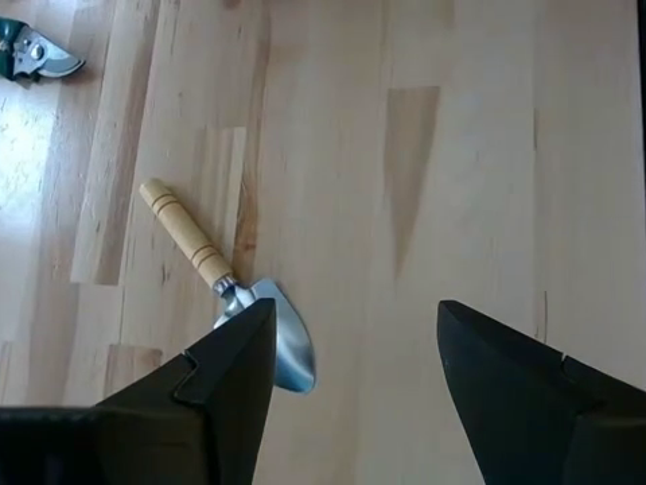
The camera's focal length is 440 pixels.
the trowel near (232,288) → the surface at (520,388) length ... 8.5 in.
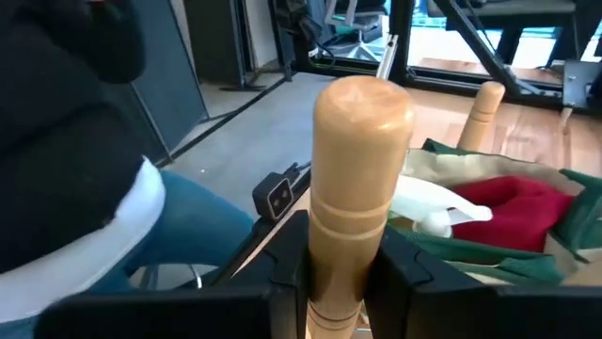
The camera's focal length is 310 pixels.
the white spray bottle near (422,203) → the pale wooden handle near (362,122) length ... 6.9 in.
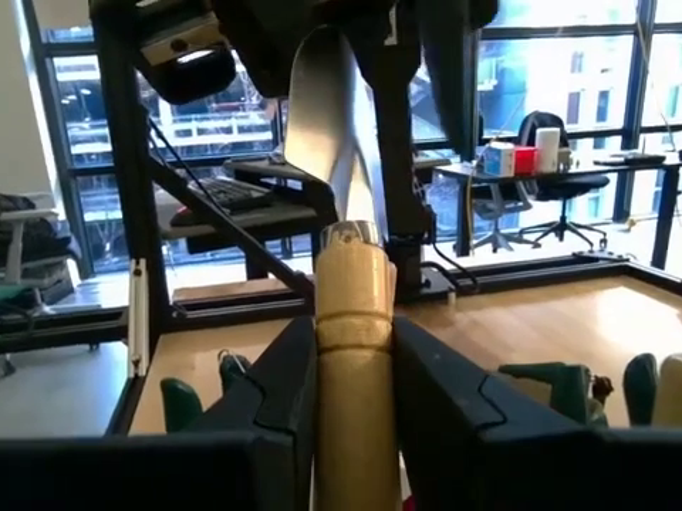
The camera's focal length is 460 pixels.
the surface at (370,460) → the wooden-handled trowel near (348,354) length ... 0.8 in.
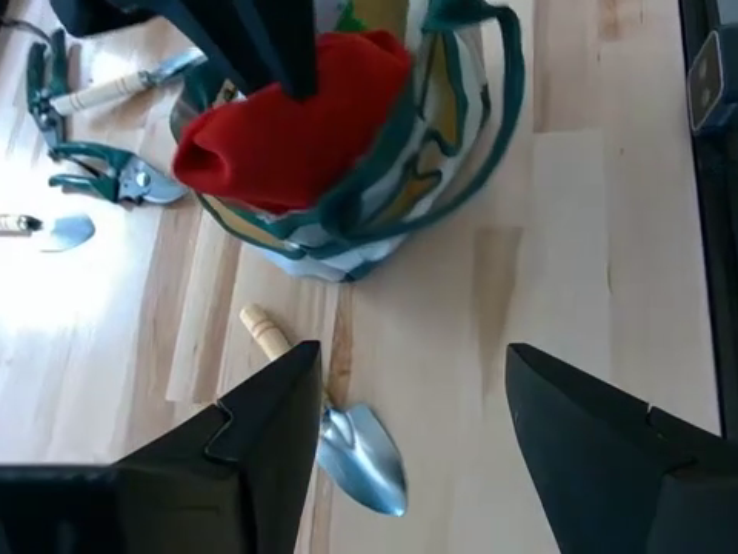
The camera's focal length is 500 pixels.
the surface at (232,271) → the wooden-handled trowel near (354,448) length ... 6.6 in.
